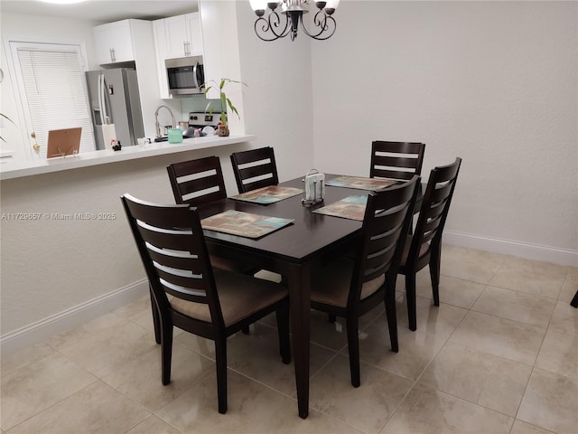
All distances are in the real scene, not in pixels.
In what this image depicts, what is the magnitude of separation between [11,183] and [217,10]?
80.7 inches

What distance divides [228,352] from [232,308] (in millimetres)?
610

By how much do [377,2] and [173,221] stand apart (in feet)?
9.96

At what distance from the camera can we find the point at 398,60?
360 centimetres

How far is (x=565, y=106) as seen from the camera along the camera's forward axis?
294cm

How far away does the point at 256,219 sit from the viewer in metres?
2.06

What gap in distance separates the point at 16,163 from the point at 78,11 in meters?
3.02

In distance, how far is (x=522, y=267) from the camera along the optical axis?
3182 mm

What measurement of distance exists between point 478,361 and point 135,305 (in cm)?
214

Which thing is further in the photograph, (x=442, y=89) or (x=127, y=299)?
(x=442, y=89)

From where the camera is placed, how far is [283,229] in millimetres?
1913

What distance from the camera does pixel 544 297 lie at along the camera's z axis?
8.95 ft

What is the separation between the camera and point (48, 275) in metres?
2.44

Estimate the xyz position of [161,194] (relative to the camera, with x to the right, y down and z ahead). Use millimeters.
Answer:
(-921, -159, 2992)

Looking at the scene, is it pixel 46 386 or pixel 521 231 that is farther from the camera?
pixel 521 231

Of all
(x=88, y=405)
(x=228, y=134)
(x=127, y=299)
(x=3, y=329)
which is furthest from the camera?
(x=228, y=134)

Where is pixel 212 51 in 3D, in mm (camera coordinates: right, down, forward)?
(-626, -1352, 3404)

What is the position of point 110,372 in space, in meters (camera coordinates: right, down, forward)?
(-0.92, 0.80, 2.13)

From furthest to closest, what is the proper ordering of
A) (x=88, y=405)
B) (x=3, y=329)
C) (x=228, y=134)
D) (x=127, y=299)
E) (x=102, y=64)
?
1. (x=102, y=64)
2. (x=228, y=134)
3. (x=127, y=299)
4. (x=3, y=329)
5. (x=88, y=405)

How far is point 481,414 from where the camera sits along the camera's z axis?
1769 millimetres

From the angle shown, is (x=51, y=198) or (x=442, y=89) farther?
(x=442, y=89)

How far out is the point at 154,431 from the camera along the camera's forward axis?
1.74 metres

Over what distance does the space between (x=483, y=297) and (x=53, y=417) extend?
2.54 meters
